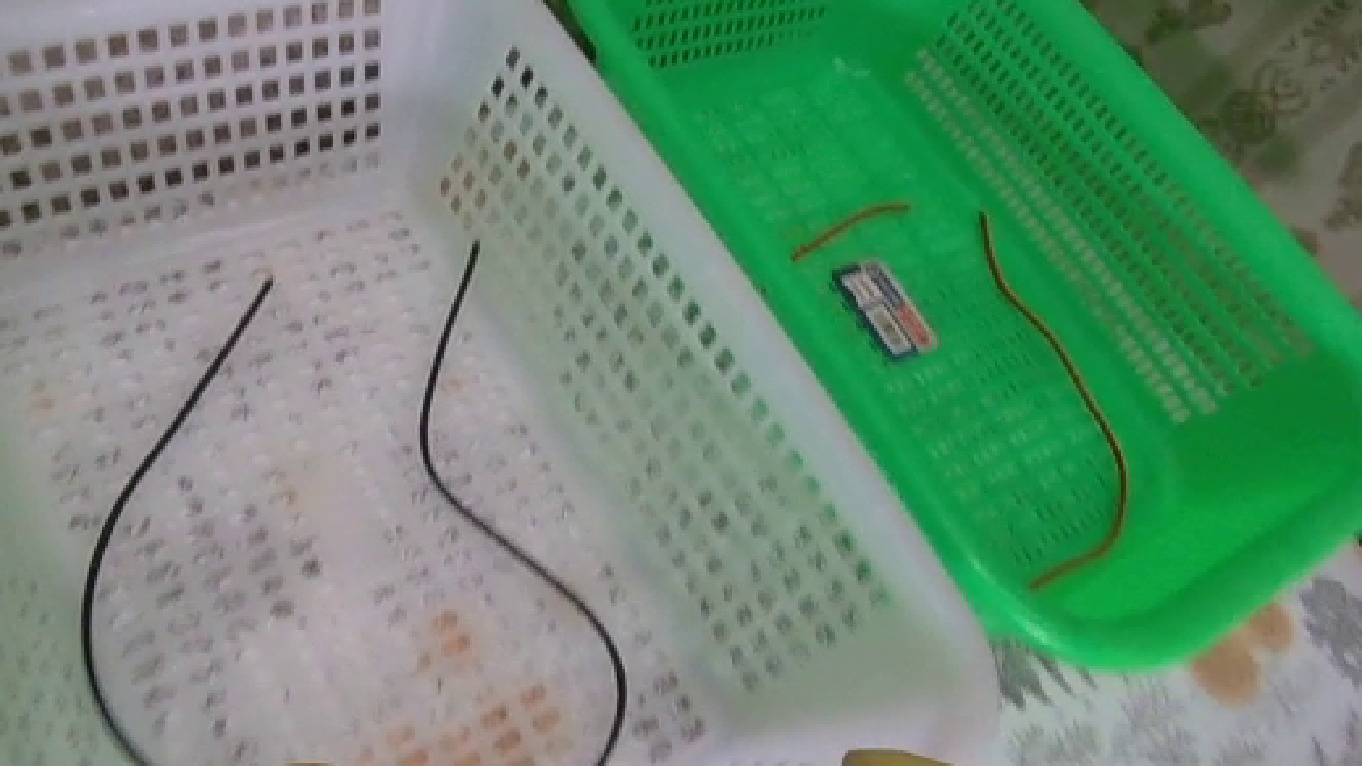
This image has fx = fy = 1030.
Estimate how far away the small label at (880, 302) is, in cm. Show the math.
Real size ≈ 5.5 cm
Endpoints: (853, 263), (916, 354)
Size in pixels = √((916 - 853)² + (354 - 263)²) = 111 px
Depth = focal length × real size / size in pixels = 1030 × 5.5 / 111 = 51.0 cm
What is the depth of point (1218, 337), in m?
0.480
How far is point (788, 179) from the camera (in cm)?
52.4
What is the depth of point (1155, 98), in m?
0.481
